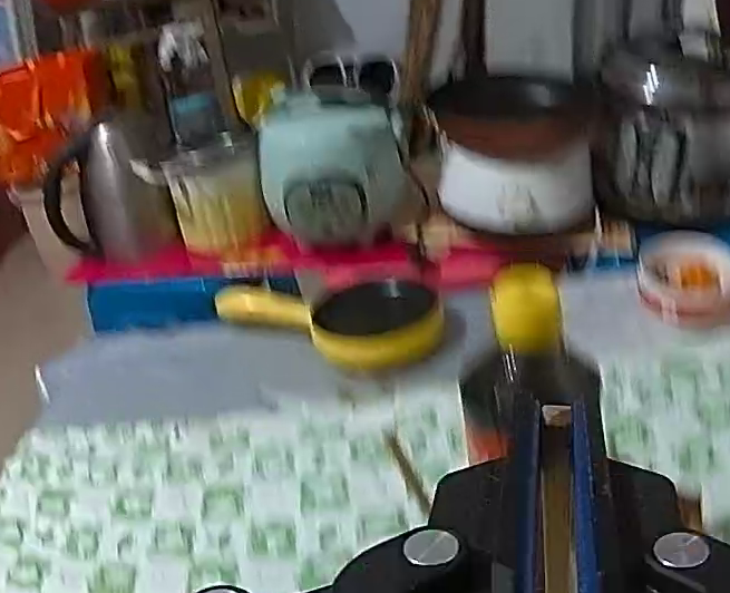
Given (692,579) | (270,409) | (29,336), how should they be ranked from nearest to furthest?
(692,579), (270,409), (29,336)

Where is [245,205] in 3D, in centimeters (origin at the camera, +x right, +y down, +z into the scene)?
(-18.3, -13.2, 102.2)

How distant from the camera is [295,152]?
0.930 meters

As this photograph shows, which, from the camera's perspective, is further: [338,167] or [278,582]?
[338,167]

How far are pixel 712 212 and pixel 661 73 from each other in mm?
218

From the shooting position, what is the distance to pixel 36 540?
0.571 m

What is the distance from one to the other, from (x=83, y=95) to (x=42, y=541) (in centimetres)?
154.7

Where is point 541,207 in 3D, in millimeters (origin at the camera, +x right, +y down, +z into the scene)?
(237, -120, 901)

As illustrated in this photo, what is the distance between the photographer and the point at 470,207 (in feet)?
3.086

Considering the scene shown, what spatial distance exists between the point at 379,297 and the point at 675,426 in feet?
1.222

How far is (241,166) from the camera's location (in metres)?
0.996

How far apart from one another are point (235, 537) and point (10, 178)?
69.15 inches

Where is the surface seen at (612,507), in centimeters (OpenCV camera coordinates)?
(3.4, 3.1, 9.0)

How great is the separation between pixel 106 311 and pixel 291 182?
374 mm

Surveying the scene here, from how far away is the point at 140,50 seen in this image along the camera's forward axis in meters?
1.985

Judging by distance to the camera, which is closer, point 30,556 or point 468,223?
point 30,556

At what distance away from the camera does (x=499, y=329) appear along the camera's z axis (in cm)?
33.3

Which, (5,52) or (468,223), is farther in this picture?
(5,52)

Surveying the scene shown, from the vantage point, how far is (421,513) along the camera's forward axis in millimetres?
552

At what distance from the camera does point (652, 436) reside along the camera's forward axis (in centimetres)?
57.6

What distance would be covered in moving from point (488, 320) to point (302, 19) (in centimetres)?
185.4

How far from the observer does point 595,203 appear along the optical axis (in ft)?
3.156

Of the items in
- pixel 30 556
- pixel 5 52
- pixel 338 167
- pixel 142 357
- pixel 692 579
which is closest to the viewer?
pixel 692 579
